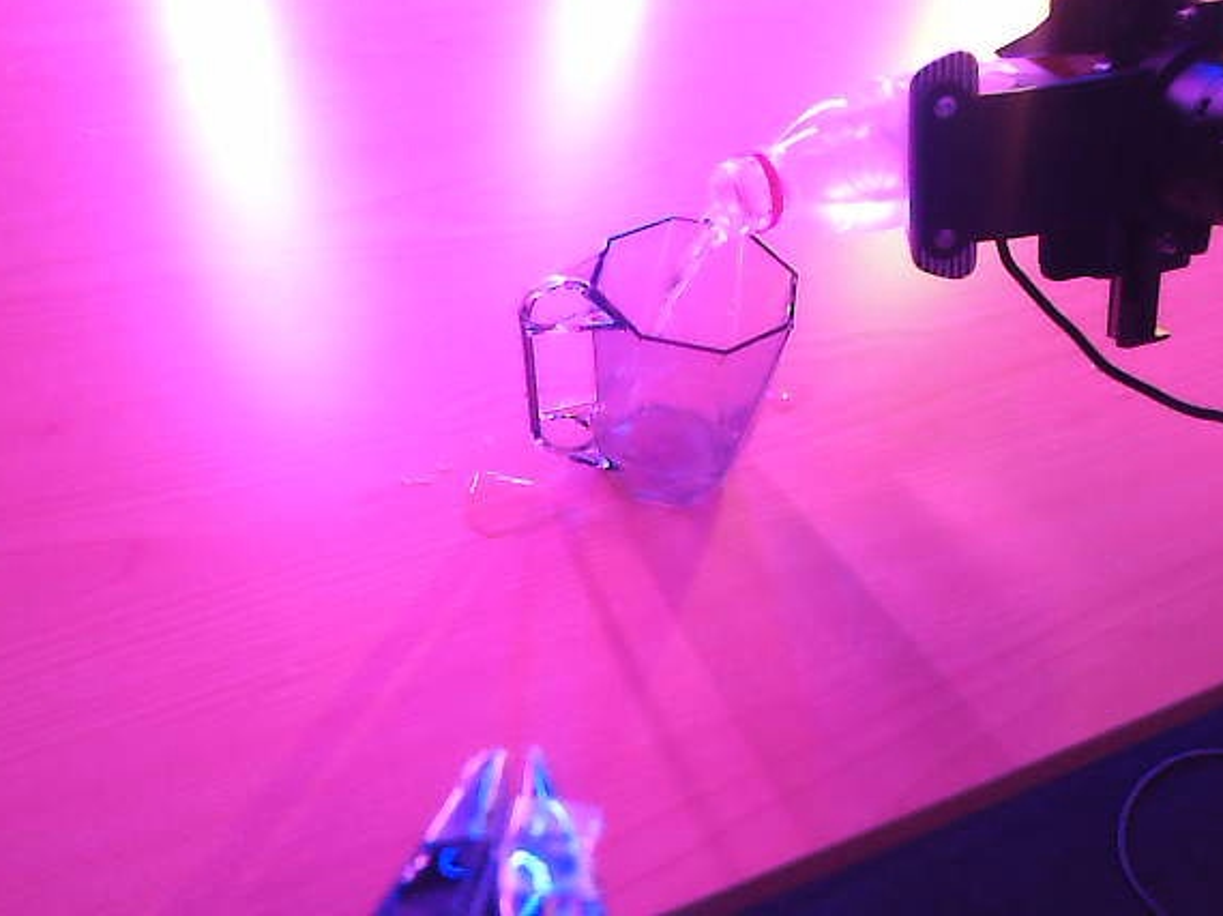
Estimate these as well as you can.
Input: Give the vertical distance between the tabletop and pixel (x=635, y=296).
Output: roughly 8.0 cm
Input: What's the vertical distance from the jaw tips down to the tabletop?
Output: roughly 24.6 cm
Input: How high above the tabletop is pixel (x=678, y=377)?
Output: roughly 8.7 cm
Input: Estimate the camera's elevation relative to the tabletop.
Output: roughly 34.2 cm
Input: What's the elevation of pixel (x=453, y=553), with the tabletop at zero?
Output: roughly 0.0 cm
